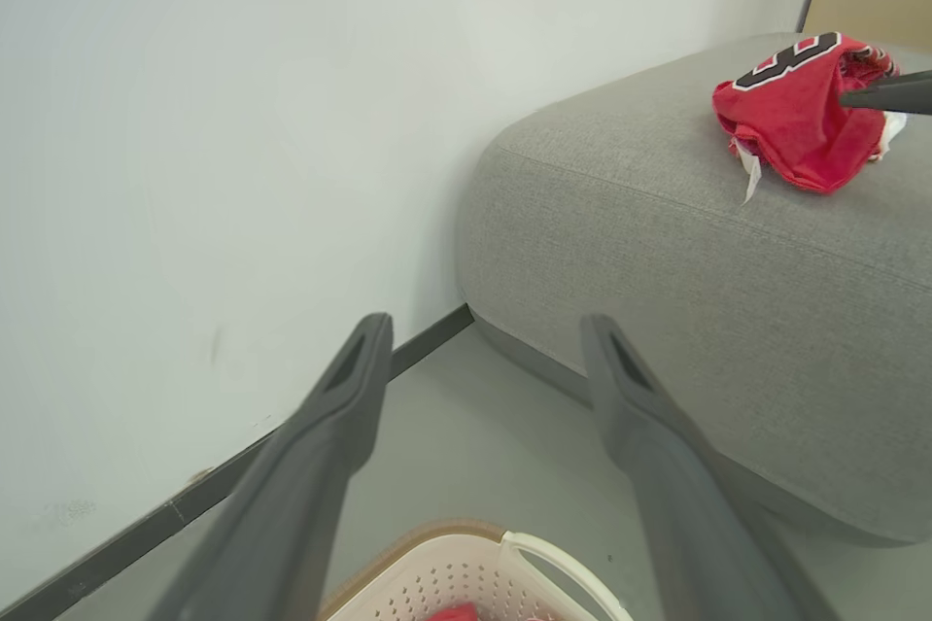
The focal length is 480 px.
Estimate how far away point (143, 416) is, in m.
0.424
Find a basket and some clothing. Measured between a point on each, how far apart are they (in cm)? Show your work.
Basket: pixel (458, 564), depth: about 36.3 cm
Clothing: pixel (816, 139), depth: about 36.6 cm
Gap in the image plane: about 43.0 cm
Depth gap = 36.6 - 36.3 = 0.3 cm
Total distance = sqrt(gap in the image plane^2 + depth gap^2) = sqrt(43.0^2 + 0.3^2) = 43.0 cm
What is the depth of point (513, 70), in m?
0.613
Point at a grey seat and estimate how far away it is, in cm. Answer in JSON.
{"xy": [855, 321], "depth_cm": 34.5}
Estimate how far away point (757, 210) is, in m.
0.386
